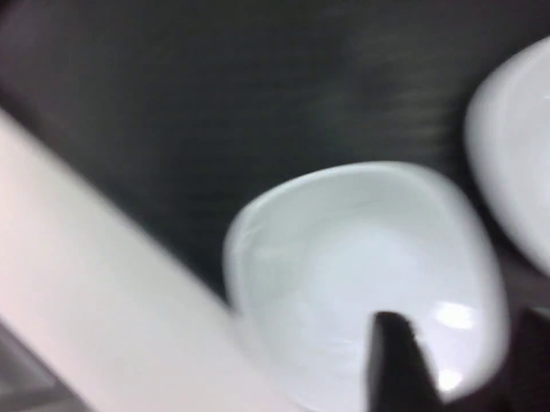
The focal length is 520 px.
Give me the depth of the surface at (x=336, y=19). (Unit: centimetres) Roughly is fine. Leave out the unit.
29

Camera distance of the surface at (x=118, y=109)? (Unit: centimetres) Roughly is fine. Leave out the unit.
30

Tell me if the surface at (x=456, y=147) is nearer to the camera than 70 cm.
yes

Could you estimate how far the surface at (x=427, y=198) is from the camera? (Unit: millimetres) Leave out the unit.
285

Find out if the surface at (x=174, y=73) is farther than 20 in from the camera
no

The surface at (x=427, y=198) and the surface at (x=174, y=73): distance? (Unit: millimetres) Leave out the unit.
159

